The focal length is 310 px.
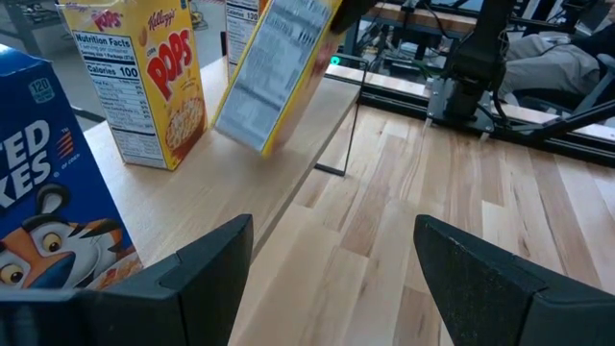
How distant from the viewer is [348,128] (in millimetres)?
594

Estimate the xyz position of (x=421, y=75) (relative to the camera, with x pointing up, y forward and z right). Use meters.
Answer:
(0.839, 2.596, 0.937)

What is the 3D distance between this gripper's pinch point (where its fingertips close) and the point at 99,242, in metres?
0.110

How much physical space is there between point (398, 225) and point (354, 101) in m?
0.175

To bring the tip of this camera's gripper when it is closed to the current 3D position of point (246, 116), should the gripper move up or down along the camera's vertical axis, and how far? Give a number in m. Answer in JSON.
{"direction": "up", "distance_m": 0.057}

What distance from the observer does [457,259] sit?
80 mm

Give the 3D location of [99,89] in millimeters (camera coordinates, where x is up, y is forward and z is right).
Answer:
(56, 200, -136)

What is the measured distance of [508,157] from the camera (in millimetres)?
561

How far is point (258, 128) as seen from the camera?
202 millimetres

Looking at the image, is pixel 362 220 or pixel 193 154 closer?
pixel 193 154

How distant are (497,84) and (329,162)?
33.6 centimetres

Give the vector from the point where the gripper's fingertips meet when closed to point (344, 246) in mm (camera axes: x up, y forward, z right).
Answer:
(-68, 273, 33)

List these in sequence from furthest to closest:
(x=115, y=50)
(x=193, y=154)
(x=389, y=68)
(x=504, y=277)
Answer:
(x=389, y=68) > (x=193, y=154) > (x=115, y=50) > (x=504, y=277)

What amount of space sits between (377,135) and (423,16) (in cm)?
116.5

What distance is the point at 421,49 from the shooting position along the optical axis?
9.727 feet

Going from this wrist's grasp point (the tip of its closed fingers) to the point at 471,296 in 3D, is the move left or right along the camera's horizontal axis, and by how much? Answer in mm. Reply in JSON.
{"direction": "right", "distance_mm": 29}

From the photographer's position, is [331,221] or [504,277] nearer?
[504,277]

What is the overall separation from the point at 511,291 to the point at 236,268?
0.067 metres

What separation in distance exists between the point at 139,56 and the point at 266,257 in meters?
0.249

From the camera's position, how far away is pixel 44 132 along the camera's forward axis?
0.105 m

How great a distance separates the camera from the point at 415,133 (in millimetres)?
601

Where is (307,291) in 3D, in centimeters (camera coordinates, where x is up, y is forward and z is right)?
(-12.4, 33.3, -0.3)

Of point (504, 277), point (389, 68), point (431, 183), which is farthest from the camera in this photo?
point (389, 68)

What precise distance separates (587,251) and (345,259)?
0.325 metres

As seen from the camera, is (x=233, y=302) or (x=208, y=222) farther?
(x=208, y=222)

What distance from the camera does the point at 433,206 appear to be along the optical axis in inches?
17.66

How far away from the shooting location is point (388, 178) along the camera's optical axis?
0.489 m
